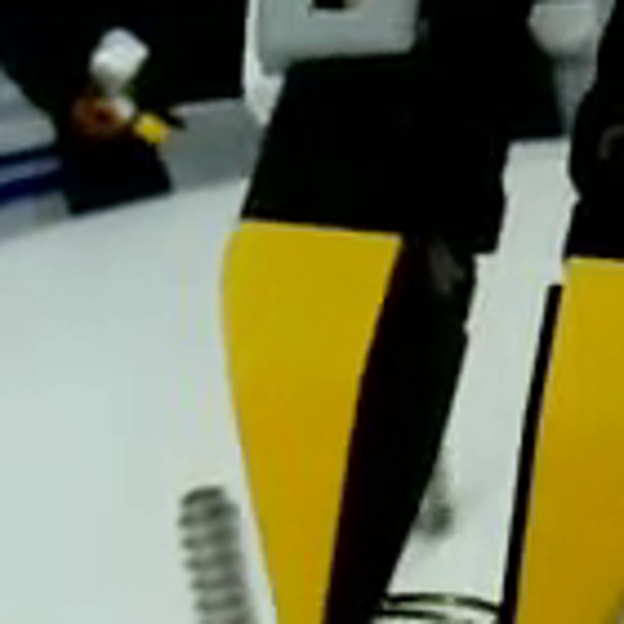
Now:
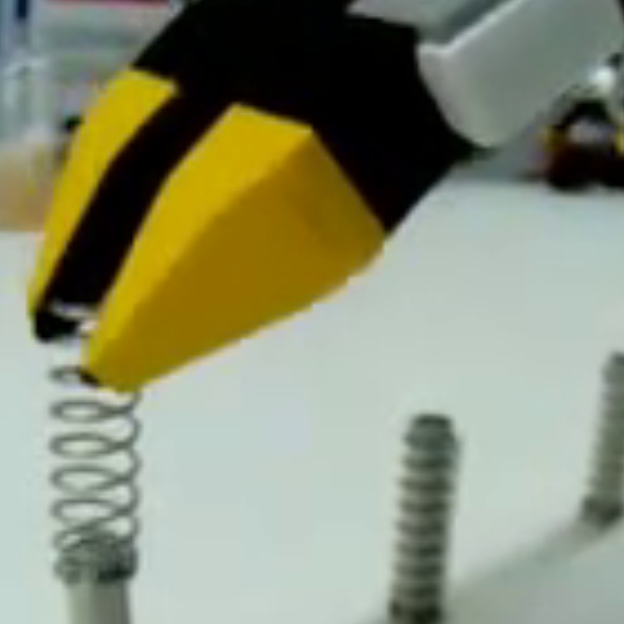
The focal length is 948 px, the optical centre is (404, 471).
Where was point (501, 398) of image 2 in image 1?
hidden
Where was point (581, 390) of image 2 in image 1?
hidden
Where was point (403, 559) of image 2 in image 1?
out of view
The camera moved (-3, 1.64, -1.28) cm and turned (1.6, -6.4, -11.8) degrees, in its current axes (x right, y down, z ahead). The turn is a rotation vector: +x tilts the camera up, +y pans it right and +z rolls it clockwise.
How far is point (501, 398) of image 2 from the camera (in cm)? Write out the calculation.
In image 1: hidden, so can't triangulate
Estimated depth ≈ 45.1 cm
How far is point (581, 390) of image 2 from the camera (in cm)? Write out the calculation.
In image 1: hidden, so can't triangulate
Estimated depth ≈ 47.2 cm
